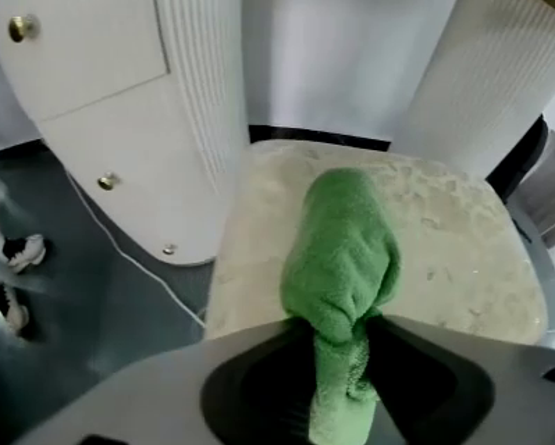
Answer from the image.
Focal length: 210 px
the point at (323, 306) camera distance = 8.3 centimeters
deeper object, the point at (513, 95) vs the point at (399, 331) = the point at (513, 95)
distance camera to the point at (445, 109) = 33.0 centimeters
